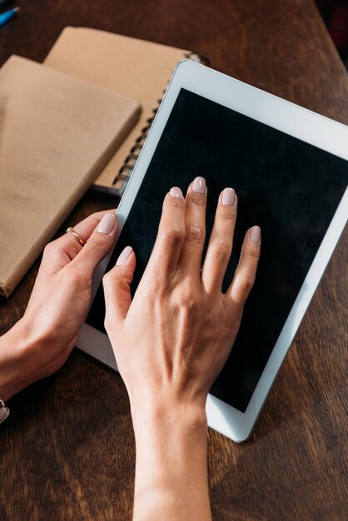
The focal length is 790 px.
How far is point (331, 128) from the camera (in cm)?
60.0
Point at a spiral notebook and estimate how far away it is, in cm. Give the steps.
Location: (121, 78)
Opposite edges: (107, 33), (121, 195)
Size in the image = √((121 − 107)² + (195 − 33)²) = 163 px
True size ≈ 17.0 cm
Depth = focal length × true size / size in the image = 790 × 17.0 / 163 = 82.4 cm
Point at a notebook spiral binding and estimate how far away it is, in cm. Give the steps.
Location: (144, 136)
Opposite edges: (112, 191), (196, 54)
Size in the image = √((196 − 112)² + (191 − 54)²) = 161 px
True size ≈ 15.1 cm
Depth = focal length × true size / size in the image = 790 × 15.1 / 161 = 74.1 cm
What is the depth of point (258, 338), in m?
0.61
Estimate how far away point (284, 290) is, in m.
0.61
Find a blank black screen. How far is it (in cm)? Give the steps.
Location: (264, 201)
Opposite edges: (224, 106), (244, 409)
Size in the image = √((244 − 224)² + (409 − 106)²) = 304 px
True size ≈ 23.5 cm
Depth = focal length × true size / size in the image = 790 × 23.5 / 304 = 61.1 cm
